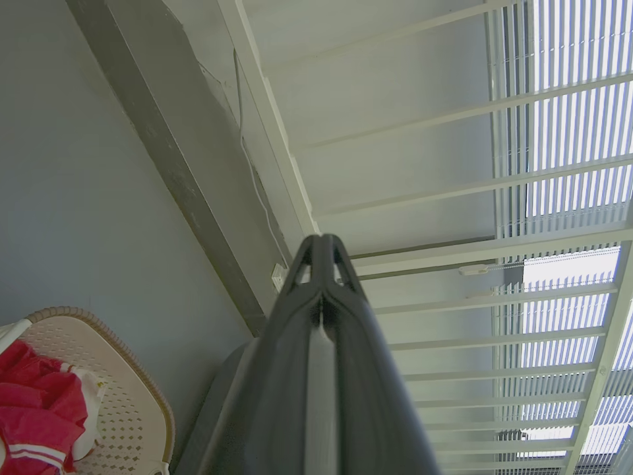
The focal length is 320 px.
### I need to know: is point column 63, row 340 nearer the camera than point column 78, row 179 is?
Yes

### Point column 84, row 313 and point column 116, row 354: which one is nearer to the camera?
point column 84, row 313

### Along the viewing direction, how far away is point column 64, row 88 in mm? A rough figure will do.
510

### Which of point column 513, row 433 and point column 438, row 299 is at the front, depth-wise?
point column 438, row 299

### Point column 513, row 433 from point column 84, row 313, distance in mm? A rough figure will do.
1638

